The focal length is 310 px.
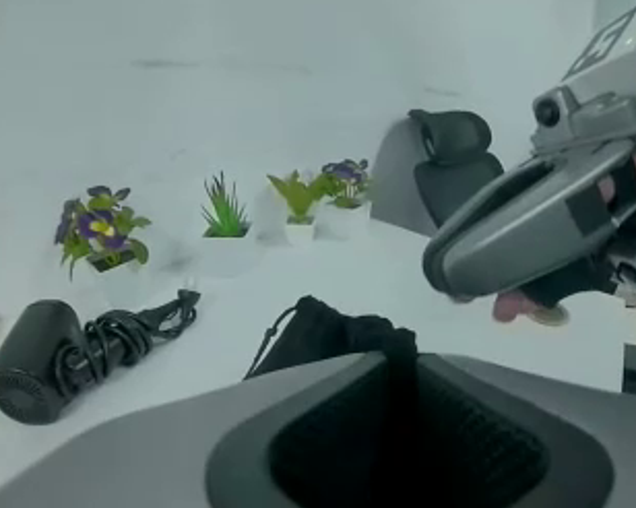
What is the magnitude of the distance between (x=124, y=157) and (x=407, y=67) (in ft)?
2.239

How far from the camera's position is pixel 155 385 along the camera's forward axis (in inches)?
12.39

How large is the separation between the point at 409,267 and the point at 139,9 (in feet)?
1.871

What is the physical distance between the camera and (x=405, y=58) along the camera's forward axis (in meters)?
0.688

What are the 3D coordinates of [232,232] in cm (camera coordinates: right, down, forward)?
(-12.8, -3.1, 47.7)

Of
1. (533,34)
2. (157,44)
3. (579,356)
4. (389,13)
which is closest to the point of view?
(579,356)

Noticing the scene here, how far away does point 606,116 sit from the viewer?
9.9cm

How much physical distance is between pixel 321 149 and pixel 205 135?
241 millimetres

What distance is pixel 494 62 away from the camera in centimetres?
99.1

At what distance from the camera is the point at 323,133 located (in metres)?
0.620

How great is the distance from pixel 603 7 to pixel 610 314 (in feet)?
8.703

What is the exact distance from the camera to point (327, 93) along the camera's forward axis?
1.936 ft

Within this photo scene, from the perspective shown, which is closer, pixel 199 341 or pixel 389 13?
pixel 199 341

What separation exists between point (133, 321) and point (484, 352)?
1.251ft

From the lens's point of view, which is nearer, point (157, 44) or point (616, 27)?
point (616, 27)

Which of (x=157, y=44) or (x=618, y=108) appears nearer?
(x=618, y=108)

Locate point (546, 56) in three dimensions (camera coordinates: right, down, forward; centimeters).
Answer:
(142.4, -126.5, 139.4)

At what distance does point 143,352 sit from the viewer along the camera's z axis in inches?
12.96

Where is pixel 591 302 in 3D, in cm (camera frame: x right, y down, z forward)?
(40.2, 9.1, 35.9)

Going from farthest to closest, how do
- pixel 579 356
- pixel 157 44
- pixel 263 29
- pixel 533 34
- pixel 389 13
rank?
1. pixel 533 34
2. pixel 389 13
3. pixel 263 29
4. pixel 157 44
5. pixel 579 356

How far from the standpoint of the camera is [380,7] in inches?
22.94

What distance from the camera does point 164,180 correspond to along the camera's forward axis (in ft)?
1.539

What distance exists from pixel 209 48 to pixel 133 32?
117 millimetres
